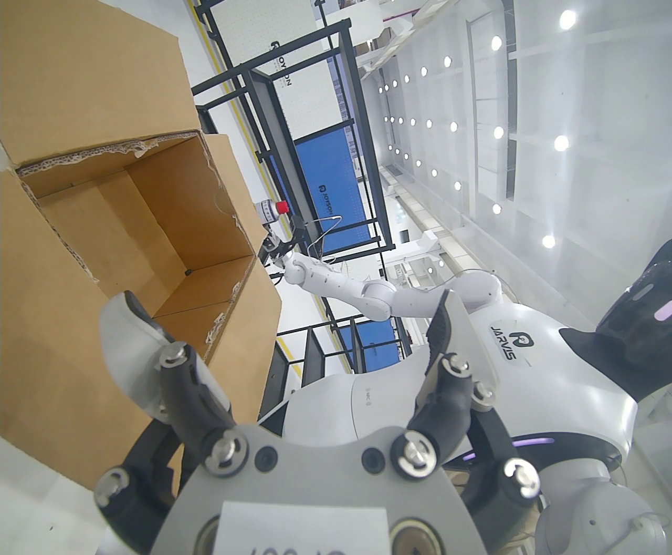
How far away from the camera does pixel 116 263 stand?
14.39 inches

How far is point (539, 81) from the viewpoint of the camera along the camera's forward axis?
11.191 feet

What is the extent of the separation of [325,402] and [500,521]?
22.08 inches

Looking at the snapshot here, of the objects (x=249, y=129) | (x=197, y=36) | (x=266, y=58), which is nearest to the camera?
(x=266, y=58)

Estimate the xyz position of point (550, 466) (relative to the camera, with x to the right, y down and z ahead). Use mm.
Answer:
(325, 260, 322)

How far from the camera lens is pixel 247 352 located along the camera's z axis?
0.366 metres

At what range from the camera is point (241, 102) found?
2.682 meters

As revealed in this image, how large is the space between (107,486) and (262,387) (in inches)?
13.11

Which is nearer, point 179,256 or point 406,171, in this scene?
point 179,256

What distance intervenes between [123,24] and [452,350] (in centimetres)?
40.1

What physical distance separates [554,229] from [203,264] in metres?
5.492

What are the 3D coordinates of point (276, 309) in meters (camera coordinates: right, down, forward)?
(-0.090, 0.055, 0.515)

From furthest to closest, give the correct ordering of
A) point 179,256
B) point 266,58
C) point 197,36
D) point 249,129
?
point 249,129 > point 197,36 > point 266,58 > point 179,256

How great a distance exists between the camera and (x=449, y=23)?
4.139 m

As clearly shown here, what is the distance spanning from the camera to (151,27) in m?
0.265

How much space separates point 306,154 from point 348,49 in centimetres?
226.4

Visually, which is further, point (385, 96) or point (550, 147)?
point (385, 96)

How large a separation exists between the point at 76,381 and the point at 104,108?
0.234 m

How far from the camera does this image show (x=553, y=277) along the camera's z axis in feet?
14.017

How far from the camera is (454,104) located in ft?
15.684

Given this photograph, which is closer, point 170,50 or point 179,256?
point 170,50

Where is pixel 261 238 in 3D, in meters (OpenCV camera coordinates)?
(-0.129, -0.095, 0.545)

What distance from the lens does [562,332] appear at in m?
0.405
